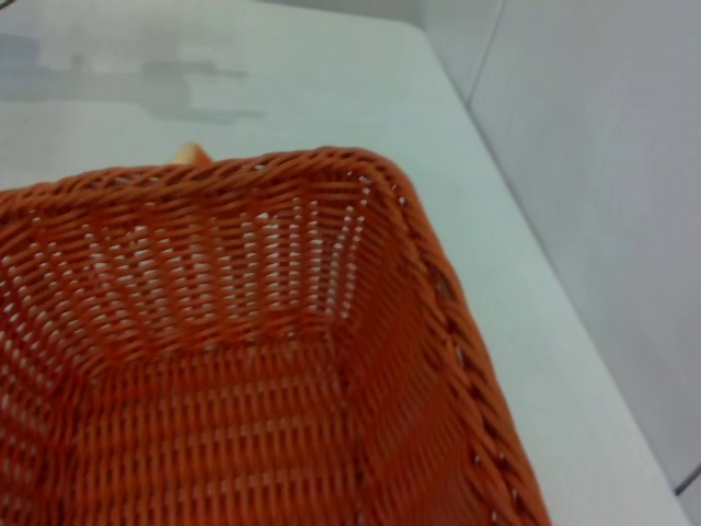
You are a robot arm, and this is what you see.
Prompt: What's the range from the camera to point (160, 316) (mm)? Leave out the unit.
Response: 351

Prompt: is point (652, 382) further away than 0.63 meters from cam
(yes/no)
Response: no

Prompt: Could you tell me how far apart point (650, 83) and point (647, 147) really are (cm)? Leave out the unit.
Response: 3.6

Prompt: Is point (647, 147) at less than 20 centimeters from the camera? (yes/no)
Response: no

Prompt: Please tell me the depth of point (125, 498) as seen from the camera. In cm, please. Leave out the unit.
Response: 30.1

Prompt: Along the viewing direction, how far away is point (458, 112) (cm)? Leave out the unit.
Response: 64.6

